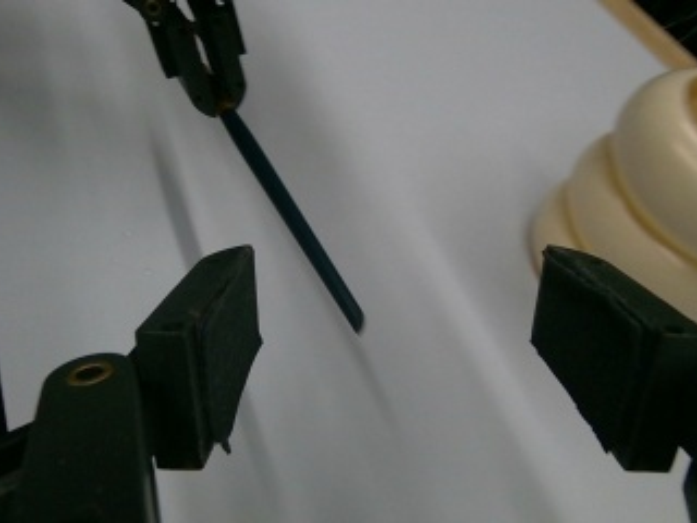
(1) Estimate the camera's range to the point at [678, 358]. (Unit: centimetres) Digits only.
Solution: 6.7
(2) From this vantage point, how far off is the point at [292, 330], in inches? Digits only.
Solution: 8.1
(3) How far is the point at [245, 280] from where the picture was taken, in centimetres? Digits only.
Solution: 9.0
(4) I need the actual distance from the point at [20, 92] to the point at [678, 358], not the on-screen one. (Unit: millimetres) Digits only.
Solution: 297
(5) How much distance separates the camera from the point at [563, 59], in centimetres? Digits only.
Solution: 36.9
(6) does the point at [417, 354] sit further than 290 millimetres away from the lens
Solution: no
